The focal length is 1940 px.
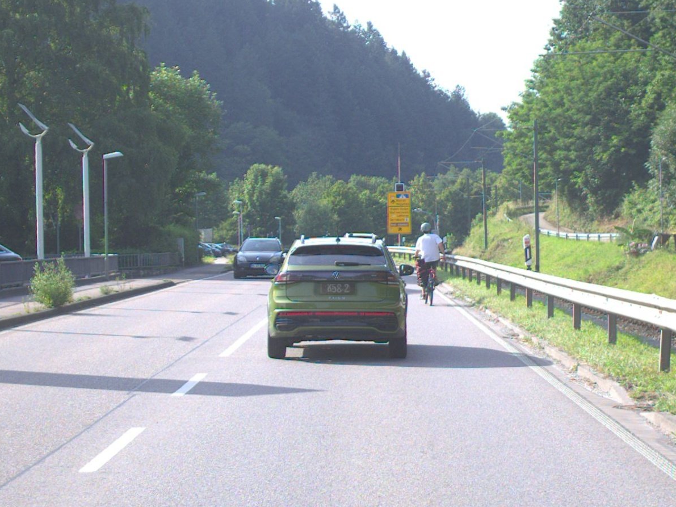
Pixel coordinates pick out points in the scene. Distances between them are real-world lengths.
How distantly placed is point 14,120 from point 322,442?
61347mm

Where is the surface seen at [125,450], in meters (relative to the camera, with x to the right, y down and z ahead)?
(-1.50, 1.38, 13.74)

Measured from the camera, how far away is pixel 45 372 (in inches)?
836

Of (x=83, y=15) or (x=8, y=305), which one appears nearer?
(x=8, y=305)

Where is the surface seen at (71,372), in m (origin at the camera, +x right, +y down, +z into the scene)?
(-2.90, 1.29, 21.28)

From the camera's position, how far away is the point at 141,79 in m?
77.6

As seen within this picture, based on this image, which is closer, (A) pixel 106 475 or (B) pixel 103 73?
(A) pixel 106 475

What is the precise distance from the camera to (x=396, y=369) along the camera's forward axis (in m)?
21.7

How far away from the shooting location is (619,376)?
1965 centimetres

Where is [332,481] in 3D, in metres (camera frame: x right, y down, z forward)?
(-0.04, 1.40, 12.01)

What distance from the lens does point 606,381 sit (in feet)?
65.4

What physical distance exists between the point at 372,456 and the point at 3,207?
64.2m

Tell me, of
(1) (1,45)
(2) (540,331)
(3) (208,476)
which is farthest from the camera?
(1) (1,45)

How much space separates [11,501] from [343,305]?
11727 millimetres

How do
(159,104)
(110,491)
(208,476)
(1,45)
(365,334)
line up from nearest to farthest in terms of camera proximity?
(110,491) < (208,476) < (365,334) < (1,45) < (159,104)

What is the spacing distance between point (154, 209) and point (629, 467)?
2657 inches

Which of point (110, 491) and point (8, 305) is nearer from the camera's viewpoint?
point (110, 491)

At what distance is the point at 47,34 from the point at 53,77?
5.54 ft

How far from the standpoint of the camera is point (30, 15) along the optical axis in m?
74.3

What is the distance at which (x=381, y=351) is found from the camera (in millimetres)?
24953

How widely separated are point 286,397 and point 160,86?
62.5 metres

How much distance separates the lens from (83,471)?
41.0ft

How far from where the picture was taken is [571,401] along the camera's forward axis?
1759 cm
